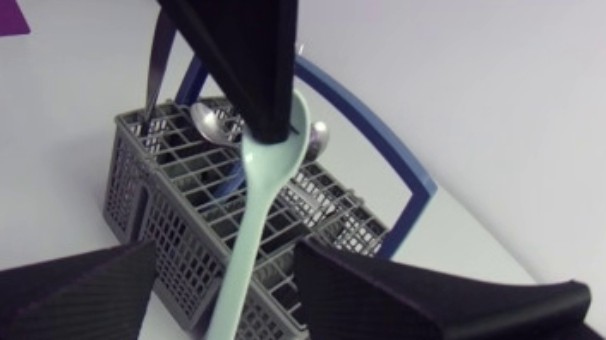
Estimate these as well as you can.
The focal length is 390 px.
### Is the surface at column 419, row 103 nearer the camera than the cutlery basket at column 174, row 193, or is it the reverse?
The cutlery basket at column 174, row 193

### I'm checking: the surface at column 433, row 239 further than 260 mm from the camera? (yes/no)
Yes

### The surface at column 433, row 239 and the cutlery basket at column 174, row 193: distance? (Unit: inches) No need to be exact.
18 in

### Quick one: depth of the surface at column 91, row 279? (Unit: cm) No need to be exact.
7 cm

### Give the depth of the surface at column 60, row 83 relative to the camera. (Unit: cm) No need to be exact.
46 cm

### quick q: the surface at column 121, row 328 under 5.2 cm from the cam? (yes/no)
No

